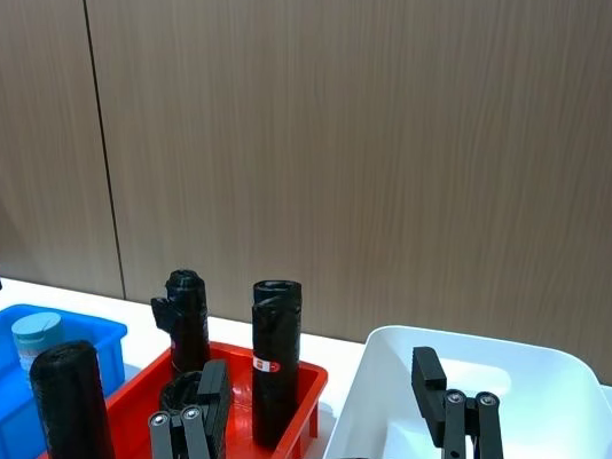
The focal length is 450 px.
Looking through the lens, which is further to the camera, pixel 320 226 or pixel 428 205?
pixel 320 226

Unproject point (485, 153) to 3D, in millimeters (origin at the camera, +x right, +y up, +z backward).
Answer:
(204, 86, -508)

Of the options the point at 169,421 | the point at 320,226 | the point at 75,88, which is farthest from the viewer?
the point at 75,88

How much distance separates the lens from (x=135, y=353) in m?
0.608

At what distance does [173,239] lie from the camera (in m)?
0.685

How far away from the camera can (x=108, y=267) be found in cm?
74.0

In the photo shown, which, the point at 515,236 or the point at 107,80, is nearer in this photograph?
the point at 515,236

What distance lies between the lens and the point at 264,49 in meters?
0.555

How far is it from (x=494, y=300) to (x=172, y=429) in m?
0.505

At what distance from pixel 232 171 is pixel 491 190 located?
333mm

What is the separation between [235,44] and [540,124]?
1.217 feet

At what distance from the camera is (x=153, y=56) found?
0.605m

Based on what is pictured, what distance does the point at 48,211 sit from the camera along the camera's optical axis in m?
0.744

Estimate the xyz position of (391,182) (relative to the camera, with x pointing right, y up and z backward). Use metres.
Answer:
(0.105, 0.058, -0.553)

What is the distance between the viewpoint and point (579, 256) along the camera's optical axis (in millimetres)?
507

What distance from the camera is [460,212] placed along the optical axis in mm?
537

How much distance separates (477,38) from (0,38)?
0.672 m

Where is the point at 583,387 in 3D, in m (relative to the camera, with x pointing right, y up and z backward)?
(0.240, -0.137, -0.385)

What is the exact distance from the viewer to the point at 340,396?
52.9 cm

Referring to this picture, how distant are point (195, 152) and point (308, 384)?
0.351 m

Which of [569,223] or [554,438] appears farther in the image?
[569,223]

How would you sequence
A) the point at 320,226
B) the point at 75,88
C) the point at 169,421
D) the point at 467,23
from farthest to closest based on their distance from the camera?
the point at 75,88
the point at 320,226
the point at 467,23
the point at 169,421

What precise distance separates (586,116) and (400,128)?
19.3cm
